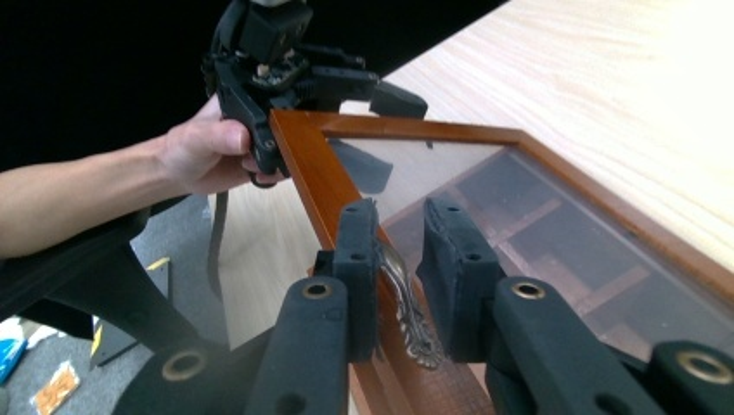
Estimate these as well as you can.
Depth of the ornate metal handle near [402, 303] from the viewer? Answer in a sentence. The ornate metal handle near [402, 303] sits about 11.1 cm away.
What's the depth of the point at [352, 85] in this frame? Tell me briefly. Roughly 26.6 cm.
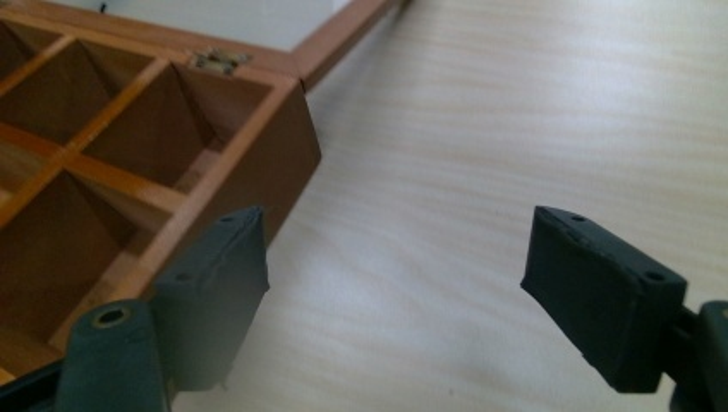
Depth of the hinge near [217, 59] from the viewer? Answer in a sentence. The hinge near [217, 59] sits about 16.7 cm away.
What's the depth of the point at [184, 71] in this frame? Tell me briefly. Roughly 16.8 cm.
